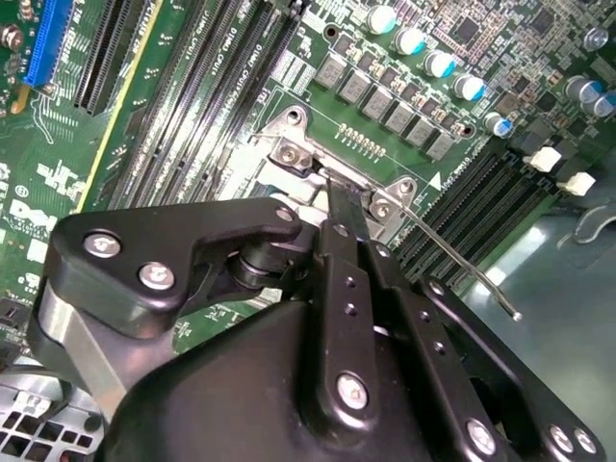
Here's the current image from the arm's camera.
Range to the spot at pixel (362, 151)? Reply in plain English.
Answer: Estimated at 15.5 cm.
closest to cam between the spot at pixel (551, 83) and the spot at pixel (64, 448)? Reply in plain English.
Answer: The spot at pixel (551, 83).
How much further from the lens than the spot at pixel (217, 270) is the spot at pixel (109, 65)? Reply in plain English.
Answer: The spot at pixel (109, 65) is 2.5 cm farther back.
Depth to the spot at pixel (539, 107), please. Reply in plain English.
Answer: Depth: 14.7 cm.
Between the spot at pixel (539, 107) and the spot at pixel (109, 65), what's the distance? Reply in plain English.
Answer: Roughly 15.9 cm.
